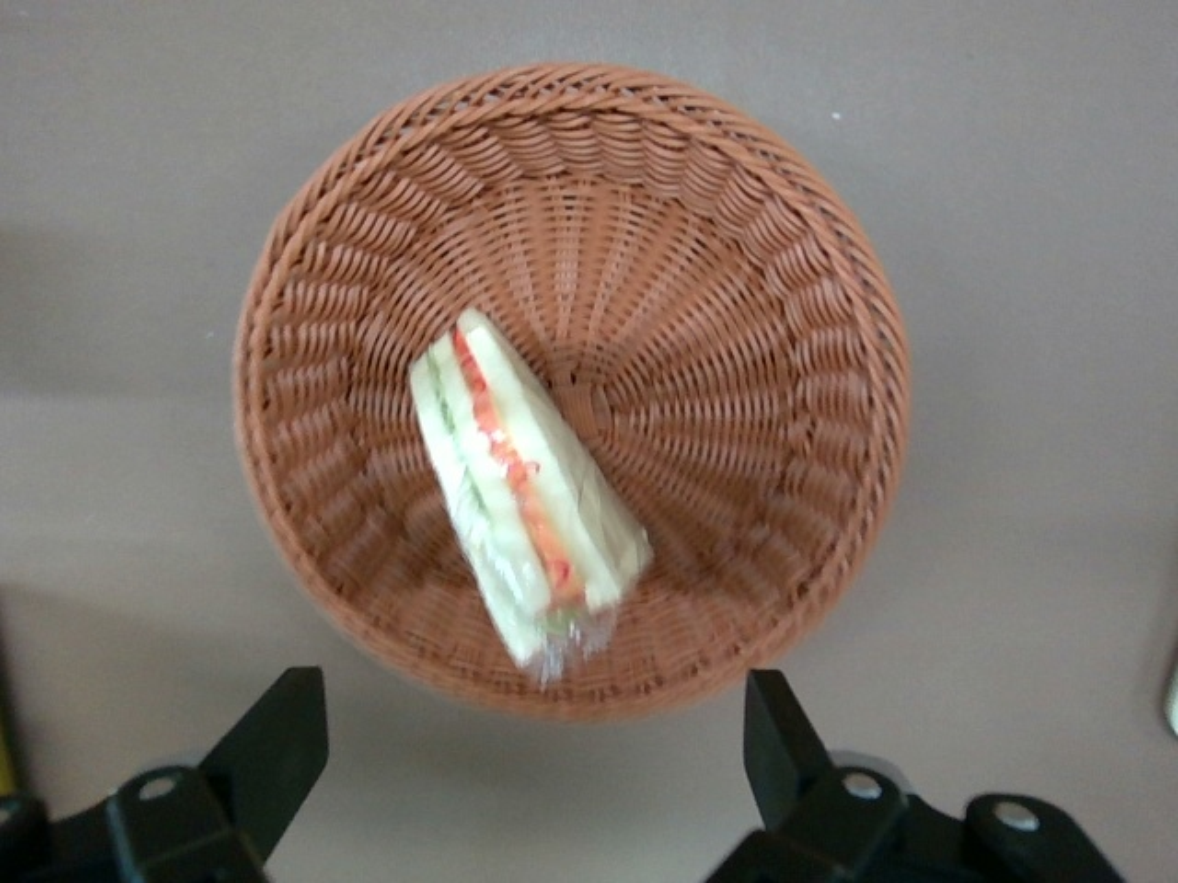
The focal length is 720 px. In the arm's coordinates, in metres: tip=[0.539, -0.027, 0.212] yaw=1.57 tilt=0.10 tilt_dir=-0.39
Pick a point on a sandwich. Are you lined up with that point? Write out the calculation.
Sandwich: pixel (523, 497)
Where the gripper would land: (570, 516)
Offset right in the image ≈ -0.019 m
Offset up in the image ≈ 0.004 m
Image right, in the arm's axes = (cos(yaw), sin(yaw)) = (cos(1.57), sin(1.57)) = (0.001, 1.000)
Image up, in the arm's axes = (-sin(yaw), cos(yaw)) = (-1.000, 0.001)
Move = offset right · image right + offset up · image up = -0.019 · (0.001, 1.000) + 0.004 · (-1.000, 0.001) = (-0.004, -0.019) m
Goal = tip + move = (0.539, -0.027) + (-0.004, -0.019) = (0.535, -0.046) m
Length of the move = √((-0.004)² + (-0.019)²) = 0.019 m
Lined up (within 0.02 m)? 0.019 < 0.02, so yes
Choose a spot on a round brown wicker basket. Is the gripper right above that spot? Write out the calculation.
Round brown wicker basket: pixel (775, 333)
Where the gripper would land: (570, 516)
Offset right in the image ≈ 0.093 m
Offset up in the image ≈ 0.058 m
Image right, in the arm's axes = (cos(yaw), sin(yaw)) = (cos(1.57), sin(1.57)) = (0.001, 1.000)
Image up, in the arm's axes = (-sin(yaw), cos(yaw)) = (-1.000, 0.001)
Move = offset right · image right + offset up · image up = 0.093 · (0.001, 1.000) + 0.058 · (-1.000, 0.001) = (-0.058, 0.093) m
Goal = tip + move = (0.539, -0.027) + (-0.058, 0.093) = (0.481, 0.066) m
Length of the move = √((-0.058)² + 0.093²) = 0.110 m
Lined up (within 0.02 m)? 0.110 ≥ 0.02, so no
